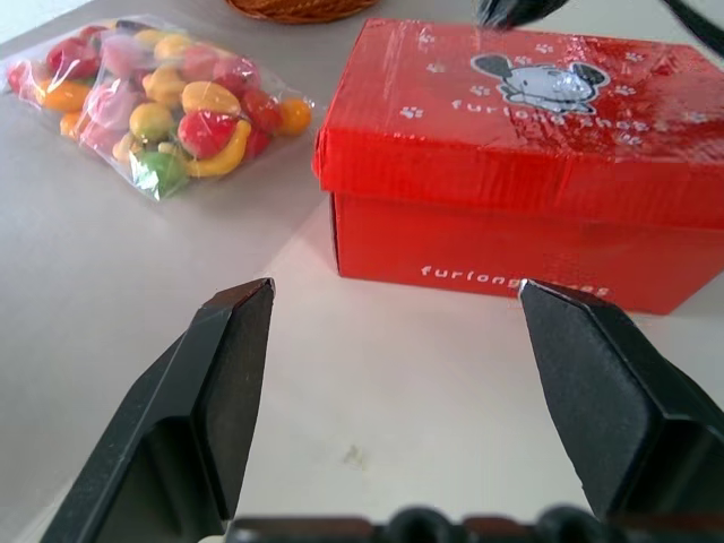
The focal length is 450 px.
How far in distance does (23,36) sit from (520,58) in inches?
17.50

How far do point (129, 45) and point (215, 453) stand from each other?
0.33m

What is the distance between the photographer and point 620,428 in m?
0.07

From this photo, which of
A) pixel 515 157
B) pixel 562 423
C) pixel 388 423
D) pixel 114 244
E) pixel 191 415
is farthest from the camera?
pixel 114 244

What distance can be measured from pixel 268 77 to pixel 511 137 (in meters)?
0.20

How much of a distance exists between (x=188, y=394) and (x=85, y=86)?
1.084ft

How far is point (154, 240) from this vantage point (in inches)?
11.29

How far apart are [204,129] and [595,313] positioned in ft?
0.87

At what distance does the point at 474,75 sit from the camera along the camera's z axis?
21.6 centimetres

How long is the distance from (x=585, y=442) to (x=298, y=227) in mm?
234

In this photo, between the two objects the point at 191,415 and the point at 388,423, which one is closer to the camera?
the point at 191,415

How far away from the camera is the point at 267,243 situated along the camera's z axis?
0.927 feet

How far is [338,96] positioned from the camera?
0.20 meters

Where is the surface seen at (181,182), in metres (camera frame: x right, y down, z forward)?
(-0.116, -0.058, 0.282)

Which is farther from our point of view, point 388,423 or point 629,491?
point 388,423

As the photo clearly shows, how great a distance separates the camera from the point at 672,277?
213mm

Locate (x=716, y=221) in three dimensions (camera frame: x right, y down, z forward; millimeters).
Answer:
(143, -21, 177)

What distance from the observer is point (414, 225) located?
21.1 centimetres

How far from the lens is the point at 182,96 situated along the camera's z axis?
28.4cm

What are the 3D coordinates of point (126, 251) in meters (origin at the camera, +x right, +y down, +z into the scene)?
(-0.151, -0.014, 0.282)

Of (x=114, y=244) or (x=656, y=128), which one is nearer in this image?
(x=656, y=128)

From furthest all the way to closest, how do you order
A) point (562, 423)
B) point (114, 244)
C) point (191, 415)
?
point (114, 244)
point (562, 423)
point (191, 415)

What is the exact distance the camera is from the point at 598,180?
17.3 cm
